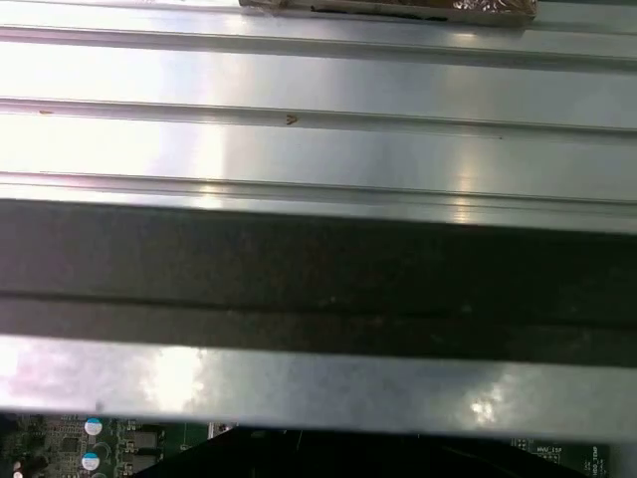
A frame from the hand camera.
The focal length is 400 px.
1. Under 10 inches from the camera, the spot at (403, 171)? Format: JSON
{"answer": true}
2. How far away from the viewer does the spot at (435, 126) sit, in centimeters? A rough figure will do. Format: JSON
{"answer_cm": 22}
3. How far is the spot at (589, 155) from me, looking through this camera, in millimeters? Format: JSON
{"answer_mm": 214}
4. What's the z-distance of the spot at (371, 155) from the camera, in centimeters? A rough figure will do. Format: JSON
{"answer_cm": 21}
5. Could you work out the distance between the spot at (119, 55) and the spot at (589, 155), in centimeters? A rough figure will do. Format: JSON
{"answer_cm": 26}
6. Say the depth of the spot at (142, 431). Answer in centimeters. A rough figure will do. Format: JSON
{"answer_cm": 18}
